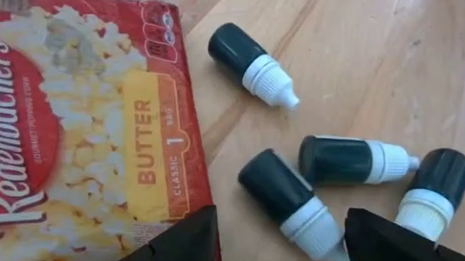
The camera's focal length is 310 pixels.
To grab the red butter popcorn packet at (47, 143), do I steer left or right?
left

